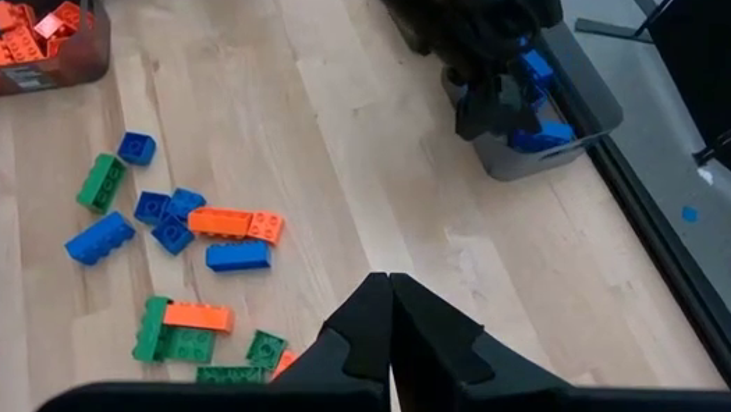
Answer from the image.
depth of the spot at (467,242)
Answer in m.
0.516 meters.

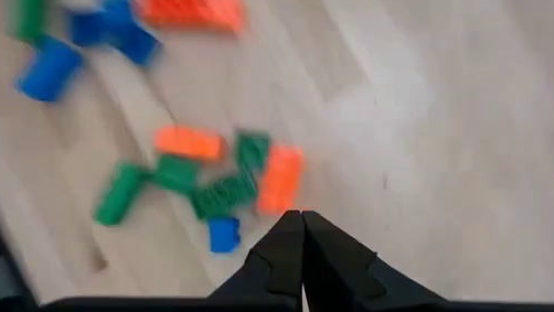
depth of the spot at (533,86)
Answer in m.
0.332 meters.

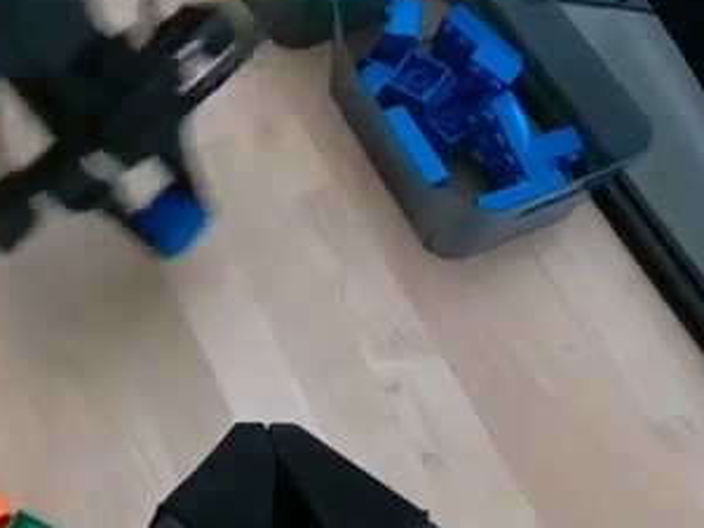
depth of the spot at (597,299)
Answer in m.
0.554 meters.

